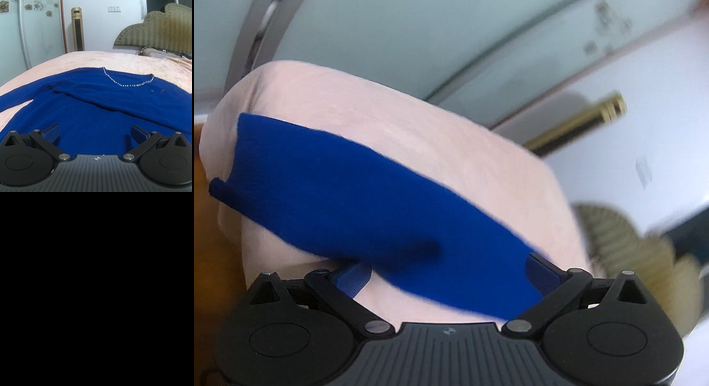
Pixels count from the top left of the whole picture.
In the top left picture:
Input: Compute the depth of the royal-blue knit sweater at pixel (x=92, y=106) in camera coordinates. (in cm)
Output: 24.2
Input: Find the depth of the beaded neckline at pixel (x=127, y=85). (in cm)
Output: 31.3
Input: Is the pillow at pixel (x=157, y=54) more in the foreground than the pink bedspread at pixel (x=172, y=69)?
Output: no
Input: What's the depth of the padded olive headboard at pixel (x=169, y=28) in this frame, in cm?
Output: 101.7
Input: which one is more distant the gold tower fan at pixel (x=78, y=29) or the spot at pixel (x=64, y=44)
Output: spot at pixel (x=64, y=44)
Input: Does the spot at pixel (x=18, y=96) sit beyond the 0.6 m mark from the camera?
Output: no
